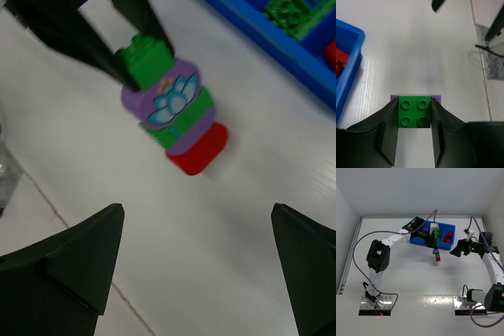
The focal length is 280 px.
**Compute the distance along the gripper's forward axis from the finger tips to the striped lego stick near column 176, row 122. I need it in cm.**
10.6 cm

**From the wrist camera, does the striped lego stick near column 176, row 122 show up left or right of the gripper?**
left

